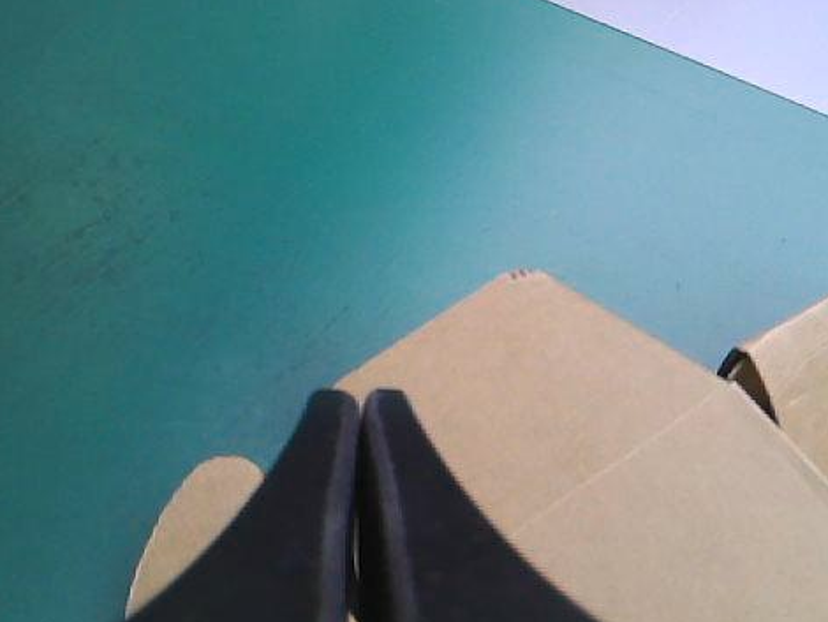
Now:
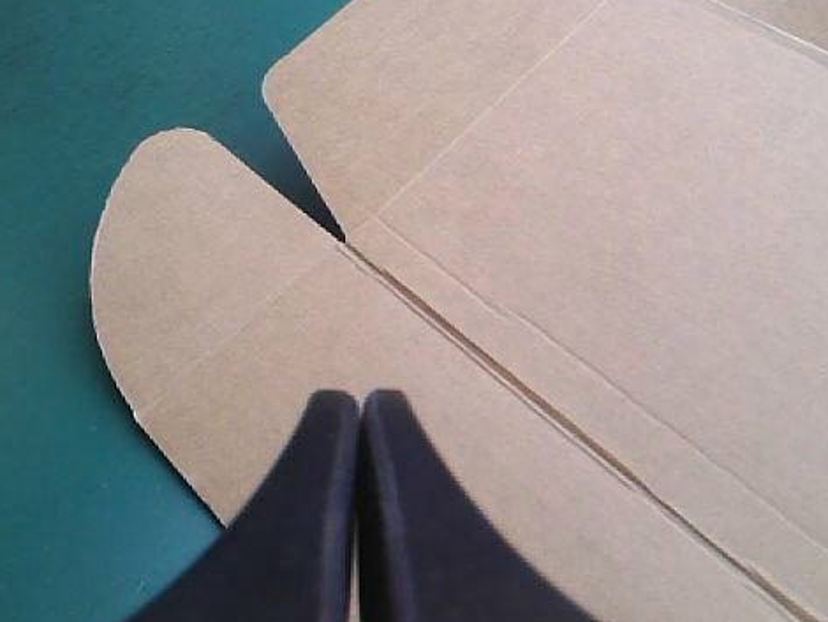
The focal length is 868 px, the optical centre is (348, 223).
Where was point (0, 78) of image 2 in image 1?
[94, 292]
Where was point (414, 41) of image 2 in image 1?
[482, 398]
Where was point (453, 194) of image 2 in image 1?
hidden
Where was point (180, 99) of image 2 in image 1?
[257, 344]
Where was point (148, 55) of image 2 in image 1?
[236, 277]
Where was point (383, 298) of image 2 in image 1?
out of view
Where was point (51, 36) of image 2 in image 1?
[150, 238]
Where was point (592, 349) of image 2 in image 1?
out of view
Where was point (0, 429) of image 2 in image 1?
out of view
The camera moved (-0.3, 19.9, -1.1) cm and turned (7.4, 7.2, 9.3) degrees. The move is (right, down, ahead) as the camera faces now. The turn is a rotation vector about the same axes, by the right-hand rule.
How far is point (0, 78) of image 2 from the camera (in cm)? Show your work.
Same point in image 1: (94, 292)
Lens distortion: small
Without the rotation = (94, 292) rotated by (-7.4, -7.2, -9.3) degrees = (-11, 465)
Parallax in y = 465 - 78 = 387 px
Pixels from centre = 465 - 223 = 242 px
Depth = (focal length * move down - pixels from centre * move ahead) / parallax = (868 * 19.9 - 242 * (-1.1)) / 387 = (17273.2 - (-266.2)) / 387 = 17539.4 / 387 = 45.3 cm
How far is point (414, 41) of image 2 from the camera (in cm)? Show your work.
Same point in image 1: (482, 398)
Lens distortion: small
Without the rotation = (482, 398) rotated by (-7.4, -7.2, -9.3) degrees = (411, 499)
Parallax in y = 499 - 41 = 458 px
Pixels from centre = 499 - 223 = 276 px
Depth = (focal length * move down - pixels from centre * move ahead) / parallax = (868 * 19.9 - 276 * (-1.1)) / 458 = (17273.2 - (-303.6)) / 458 = 17576.8 / 458 = 38.4 cm
